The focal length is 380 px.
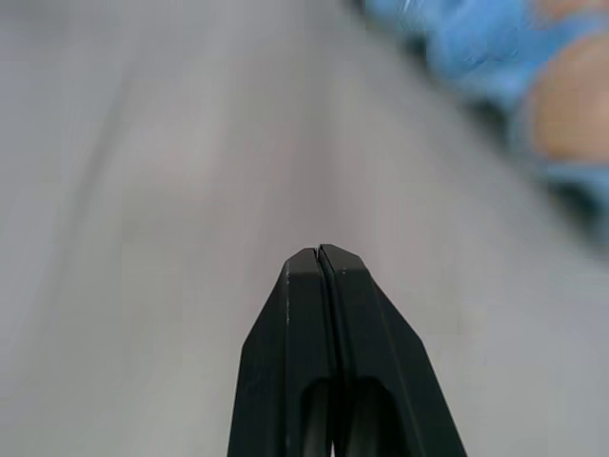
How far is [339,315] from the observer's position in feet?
0.213

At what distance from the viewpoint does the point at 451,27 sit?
6.44 inches

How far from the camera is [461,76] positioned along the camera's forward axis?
0.168 meters

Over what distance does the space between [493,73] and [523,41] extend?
0.64 inches

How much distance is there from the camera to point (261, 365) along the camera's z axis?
0.061 meters

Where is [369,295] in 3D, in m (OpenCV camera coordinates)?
(0.013, 0.012, 0.068)

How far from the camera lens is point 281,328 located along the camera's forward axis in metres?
0.065

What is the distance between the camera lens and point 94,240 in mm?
149

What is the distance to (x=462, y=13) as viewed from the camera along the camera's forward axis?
162 mm

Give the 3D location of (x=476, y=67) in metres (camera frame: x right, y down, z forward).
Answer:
(0.077, -0.070, 0.163)

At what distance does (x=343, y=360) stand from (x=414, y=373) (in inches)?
0.45

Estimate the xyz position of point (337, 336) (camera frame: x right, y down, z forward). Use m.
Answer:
(0.006, 0.018, 0.063)

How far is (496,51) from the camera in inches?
6.30

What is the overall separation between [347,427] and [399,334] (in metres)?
0.018

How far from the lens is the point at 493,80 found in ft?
0.518

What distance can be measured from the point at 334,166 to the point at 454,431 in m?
0.123

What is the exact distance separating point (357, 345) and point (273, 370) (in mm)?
14
